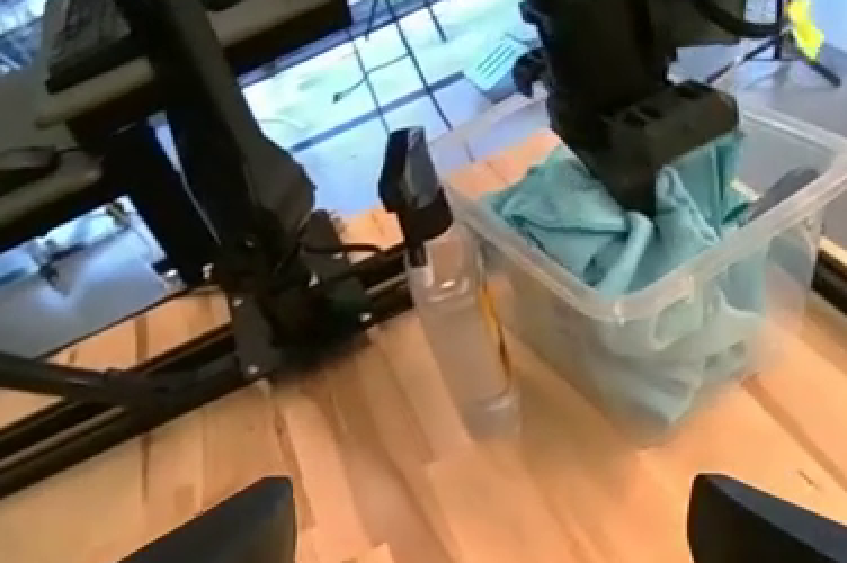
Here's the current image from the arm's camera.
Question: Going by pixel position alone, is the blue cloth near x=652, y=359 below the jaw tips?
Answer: No

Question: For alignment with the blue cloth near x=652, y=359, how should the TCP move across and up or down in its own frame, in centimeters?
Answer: 12.3 centimeters right, 8.9 centimeters down

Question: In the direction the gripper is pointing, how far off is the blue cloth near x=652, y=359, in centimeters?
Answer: Approximately 32.8 centimeters

